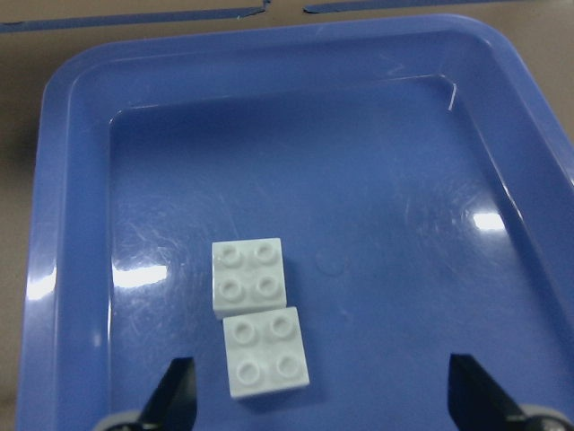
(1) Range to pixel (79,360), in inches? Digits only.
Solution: 7
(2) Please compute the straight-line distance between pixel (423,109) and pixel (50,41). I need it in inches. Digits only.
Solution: 10
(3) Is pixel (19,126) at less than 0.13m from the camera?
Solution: no
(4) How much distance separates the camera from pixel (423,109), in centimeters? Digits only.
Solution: 26
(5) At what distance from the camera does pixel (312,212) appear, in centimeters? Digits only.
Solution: 23
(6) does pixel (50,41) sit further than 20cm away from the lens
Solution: yes
